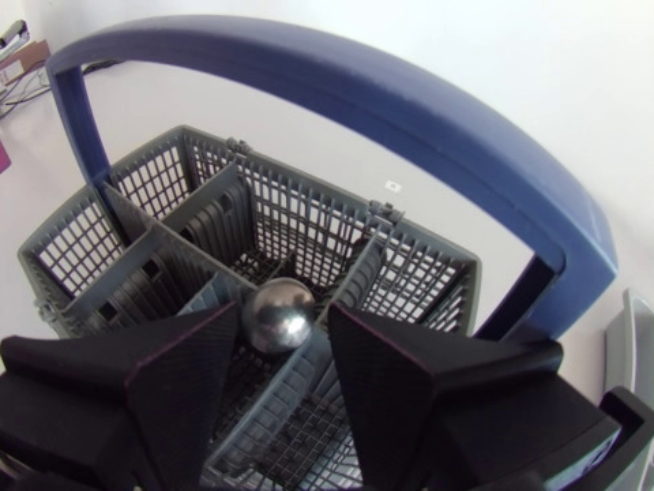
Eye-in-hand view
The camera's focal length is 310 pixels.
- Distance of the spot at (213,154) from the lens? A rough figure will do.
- The depth is 8 inches.
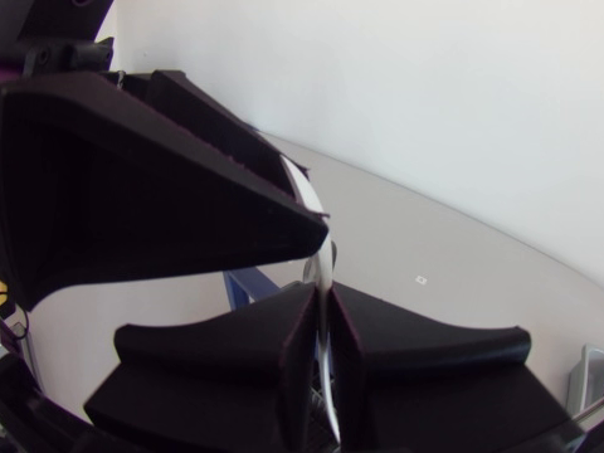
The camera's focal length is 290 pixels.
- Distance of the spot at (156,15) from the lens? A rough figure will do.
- The depth is 45 inches.
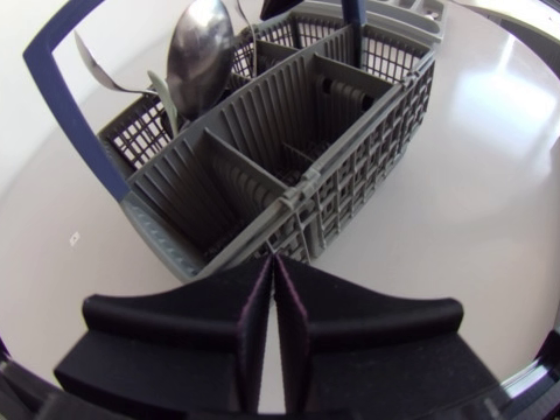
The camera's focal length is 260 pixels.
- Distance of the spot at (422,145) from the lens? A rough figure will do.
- The depth is 10 inches.
